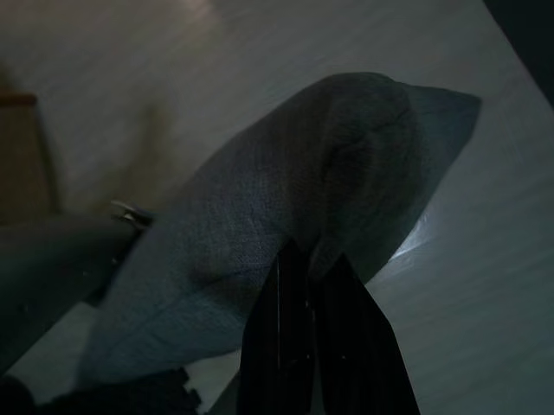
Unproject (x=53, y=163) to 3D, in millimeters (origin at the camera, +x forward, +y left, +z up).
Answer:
(788, 505, 86)

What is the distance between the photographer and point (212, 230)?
4.78 inches

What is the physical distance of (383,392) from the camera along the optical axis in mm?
63

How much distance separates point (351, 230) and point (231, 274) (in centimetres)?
4.8

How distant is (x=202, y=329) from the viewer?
135 mm

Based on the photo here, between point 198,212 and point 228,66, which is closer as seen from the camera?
point 198,212

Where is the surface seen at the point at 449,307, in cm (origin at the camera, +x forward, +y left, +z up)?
(54.7, -26.9, -16.5)

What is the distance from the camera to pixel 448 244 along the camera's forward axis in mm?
549

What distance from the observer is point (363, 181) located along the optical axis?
0.082m

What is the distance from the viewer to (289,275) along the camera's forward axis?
79 mm

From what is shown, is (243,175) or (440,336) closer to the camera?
(243,175)

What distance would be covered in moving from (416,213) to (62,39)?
3.153ft

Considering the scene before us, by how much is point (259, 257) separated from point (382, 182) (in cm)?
4.7

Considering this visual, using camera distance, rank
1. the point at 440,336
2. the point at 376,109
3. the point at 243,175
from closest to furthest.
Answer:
the point at 376,109 → the point at 243,175 → the point at 440,336

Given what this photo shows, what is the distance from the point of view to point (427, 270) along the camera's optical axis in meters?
0.554

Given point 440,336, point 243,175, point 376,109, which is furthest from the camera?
point 440,336

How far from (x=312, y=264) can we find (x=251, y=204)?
0.118 ft

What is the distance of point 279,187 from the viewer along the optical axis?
0.102 m

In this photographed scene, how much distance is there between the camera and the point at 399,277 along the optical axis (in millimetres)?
556

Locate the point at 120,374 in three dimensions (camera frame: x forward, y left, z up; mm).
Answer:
(177, 80, -88)

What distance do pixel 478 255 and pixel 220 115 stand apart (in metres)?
0.494

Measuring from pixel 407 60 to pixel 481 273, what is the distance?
0.354 m

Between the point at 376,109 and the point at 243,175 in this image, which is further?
the point at 243,175
